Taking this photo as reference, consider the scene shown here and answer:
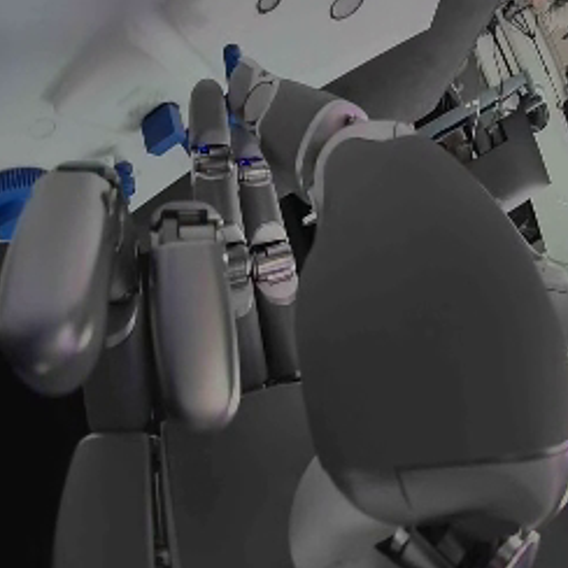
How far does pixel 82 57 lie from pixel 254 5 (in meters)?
0.081

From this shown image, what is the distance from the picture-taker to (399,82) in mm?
327

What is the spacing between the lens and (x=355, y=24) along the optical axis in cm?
17.1

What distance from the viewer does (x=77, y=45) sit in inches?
3.92

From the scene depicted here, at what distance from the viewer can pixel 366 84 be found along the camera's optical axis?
0.964 ft

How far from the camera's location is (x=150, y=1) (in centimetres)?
9.9

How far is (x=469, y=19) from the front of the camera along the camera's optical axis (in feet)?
0.774

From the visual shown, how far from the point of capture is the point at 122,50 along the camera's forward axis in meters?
0.114

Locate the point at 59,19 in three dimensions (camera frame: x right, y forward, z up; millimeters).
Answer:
(-88, 84, 73)

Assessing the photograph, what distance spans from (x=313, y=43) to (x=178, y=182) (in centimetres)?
18.0

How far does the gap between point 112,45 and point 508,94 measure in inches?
58.15

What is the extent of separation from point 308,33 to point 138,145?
0.428ft

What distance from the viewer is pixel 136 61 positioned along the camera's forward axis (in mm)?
125

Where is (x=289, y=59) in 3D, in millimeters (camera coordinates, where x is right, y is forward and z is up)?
(2, 180, 115)

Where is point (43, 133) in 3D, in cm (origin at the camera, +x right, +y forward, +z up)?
(-13.4, 13.6, 5.7)

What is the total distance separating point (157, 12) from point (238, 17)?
0.128ft

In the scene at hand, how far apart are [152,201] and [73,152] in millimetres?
147

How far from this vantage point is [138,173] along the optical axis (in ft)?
0.777
